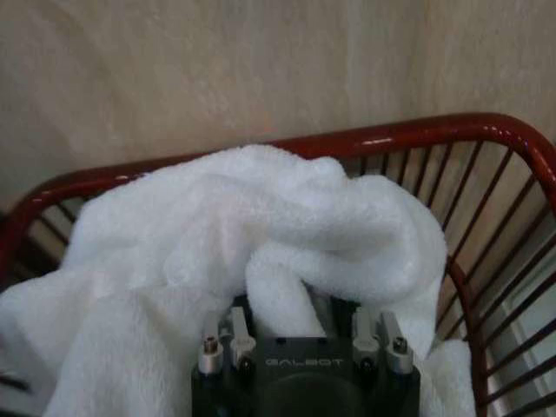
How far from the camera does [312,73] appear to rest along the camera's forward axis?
18.2 cm

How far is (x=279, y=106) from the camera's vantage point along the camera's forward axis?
7.70 inches

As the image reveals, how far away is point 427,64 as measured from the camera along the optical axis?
182mm

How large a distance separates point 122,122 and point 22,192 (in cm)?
11.6

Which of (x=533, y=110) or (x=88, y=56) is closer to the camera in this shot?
(x=88, y=56)

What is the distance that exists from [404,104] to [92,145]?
22.8cm

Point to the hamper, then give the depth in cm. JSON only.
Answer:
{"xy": [391, 130], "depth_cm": 20.3}

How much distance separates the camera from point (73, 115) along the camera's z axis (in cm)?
19.1

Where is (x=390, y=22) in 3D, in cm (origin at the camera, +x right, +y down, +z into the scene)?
(6.4, -8.4, 16.4)

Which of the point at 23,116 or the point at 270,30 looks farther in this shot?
the point at 23,116

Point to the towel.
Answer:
(261, 209)

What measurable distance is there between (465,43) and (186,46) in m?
0.172

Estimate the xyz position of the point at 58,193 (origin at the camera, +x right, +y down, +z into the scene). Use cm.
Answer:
(-17.6, -1.2, 22.2)

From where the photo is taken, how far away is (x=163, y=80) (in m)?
0.178

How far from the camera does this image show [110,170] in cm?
21.8

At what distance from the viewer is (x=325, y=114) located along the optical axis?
0.201 meters

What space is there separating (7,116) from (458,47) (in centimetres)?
29.7

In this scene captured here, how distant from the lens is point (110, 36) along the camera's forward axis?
0.160 m
